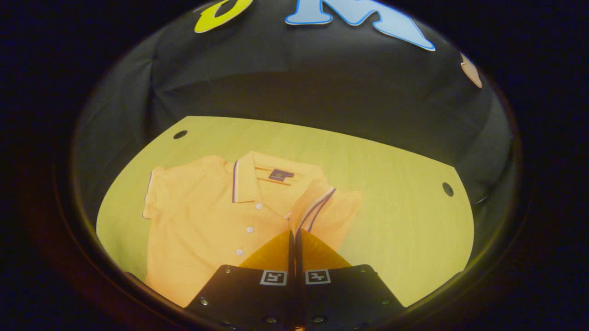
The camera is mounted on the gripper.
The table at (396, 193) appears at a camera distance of twenty-five centimetres.
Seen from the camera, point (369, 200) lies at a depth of twenty-three centimetres.
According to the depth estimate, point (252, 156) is twenty-nine centimetres from the camera.
